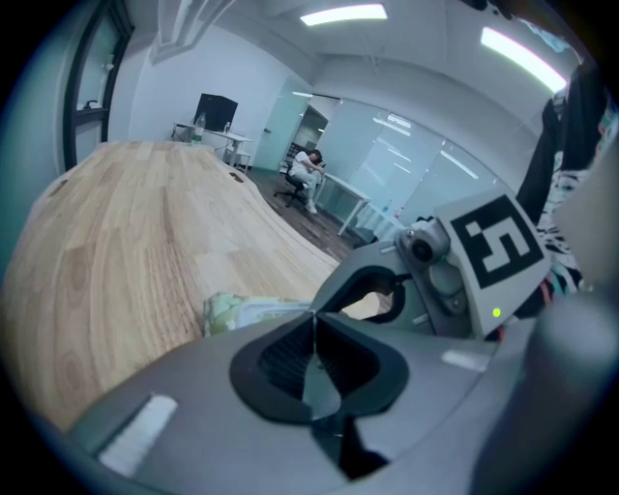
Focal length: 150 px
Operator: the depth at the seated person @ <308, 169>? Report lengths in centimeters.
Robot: 243.3 centimeters
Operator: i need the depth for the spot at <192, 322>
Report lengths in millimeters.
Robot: 141 millimeters
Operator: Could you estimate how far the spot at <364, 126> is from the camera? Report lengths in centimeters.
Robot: 239.7 centimeters
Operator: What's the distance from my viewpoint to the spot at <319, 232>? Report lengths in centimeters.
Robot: 229.2 centimeters
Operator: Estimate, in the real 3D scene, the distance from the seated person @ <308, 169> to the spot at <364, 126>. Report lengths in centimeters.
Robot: 154.4 centimeters
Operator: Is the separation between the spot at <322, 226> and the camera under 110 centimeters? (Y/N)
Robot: N
